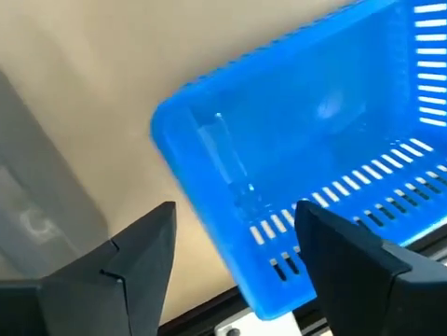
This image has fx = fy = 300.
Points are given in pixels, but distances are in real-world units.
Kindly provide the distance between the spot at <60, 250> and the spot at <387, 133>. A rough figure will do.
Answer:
Somewhere around 8 inches.
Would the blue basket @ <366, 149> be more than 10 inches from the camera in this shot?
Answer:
nope
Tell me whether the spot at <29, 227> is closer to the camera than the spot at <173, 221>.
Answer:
nope
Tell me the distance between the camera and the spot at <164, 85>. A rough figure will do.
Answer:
I'd estimate 6 inches.
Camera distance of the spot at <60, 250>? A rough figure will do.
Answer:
Around 6 inches.
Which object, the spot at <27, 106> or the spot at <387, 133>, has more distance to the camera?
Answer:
Looks like the spot at <387, 133>.
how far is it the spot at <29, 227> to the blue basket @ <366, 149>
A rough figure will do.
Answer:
Best guess: 8 inches.
